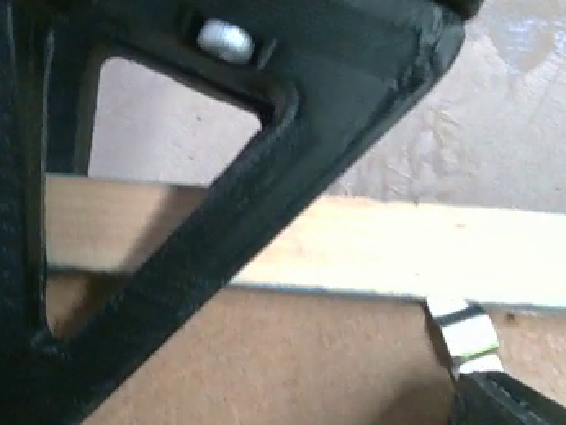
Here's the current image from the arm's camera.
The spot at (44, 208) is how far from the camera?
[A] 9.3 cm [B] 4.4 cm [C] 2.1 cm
[A] 9.3 cm
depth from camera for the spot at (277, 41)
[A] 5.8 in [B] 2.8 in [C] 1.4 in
[B] 2.8 in
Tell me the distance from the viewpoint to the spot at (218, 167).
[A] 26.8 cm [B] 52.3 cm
[A] 26.8 cm
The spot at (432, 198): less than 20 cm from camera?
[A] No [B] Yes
[A] No
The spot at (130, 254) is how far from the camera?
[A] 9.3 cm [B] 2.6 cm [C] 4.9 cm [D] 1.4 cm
[A] 9.3 cm
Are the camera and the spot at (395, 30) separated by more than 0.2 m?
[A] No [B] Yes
[A] No
